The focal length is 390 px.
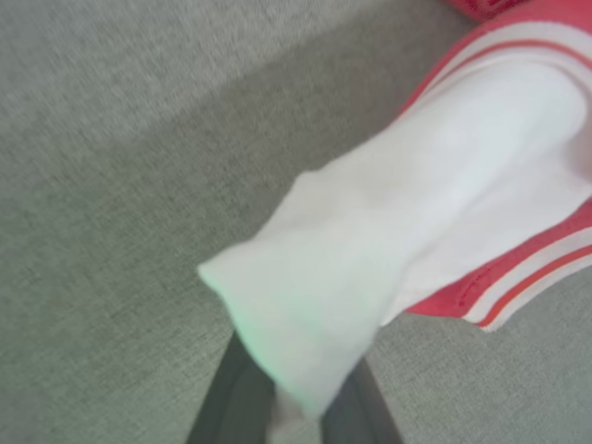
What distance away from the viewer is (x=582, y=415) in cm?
21.2

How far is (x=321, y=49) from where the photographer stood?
0.139m

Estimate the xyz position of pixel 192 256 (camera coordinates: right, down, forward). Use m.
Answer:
(-0.037, 0.012, 0.139)

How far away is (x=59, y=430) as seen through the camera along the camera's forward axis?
13.7 centimetres

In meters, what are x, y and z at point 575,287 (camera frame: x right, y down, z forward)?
(0.137, 0.032, 0.186)

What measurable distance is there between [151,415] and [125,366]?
21mm

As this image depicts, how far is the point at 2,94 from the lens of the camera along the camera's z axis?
117 mm

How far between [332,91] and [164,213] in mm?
75

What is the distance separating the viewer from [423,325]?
0.166 meters

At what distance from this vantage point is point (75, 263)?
0.130 meters

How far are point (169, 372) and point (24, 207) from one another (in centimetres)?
7.5

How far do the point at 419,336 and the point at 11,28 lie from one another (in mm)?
186

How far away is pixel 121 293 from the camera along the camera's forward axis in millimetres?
135

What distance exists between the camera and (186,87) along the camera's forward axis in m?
0.130

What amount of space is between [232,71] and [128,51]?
34mm

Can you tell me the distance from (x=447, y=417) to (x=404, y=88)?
15.0 centimetres

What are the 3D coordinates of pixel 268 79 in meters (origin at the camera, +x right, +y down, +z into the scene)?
(-0.010, -0.051, 0.136)

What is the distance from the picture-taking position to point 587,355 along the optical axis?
0.200 m
